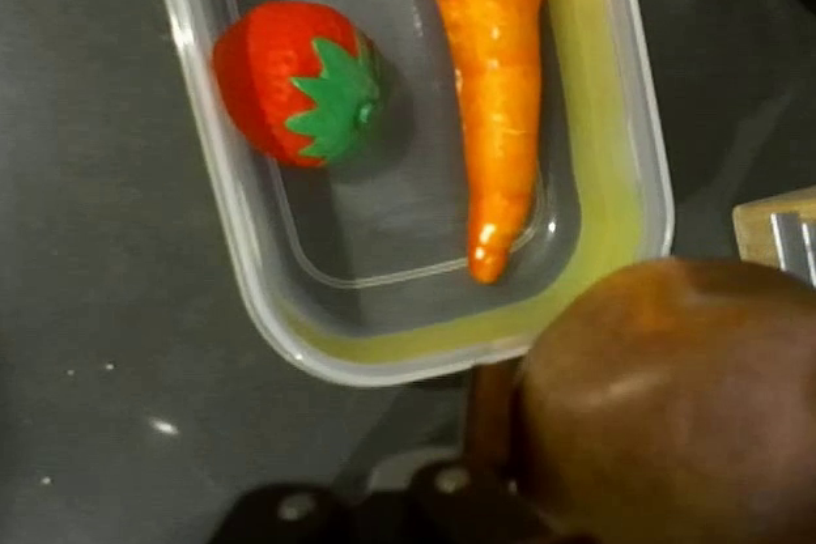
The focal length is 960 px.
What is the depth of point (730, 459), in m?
0.12
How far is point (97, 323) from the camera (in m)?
0.28
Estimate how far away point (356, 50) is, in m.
0.25
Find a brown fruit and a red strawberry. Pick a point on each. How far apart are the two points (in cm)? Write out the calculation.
Brown fruit: at (739, 485), depth ≈ 12.5 cm
Red strawberry: at (292, 54), depth ≈ 24.4 cm
Gap in the image plane ≈ 12.6 cm
Depth gap = 24.4 − 12.5 = 11.9 cm
Straight-line distance = √(gap in the image plane² + depth gap²) = √(12.6² + 11.9²) = 17.3 cm
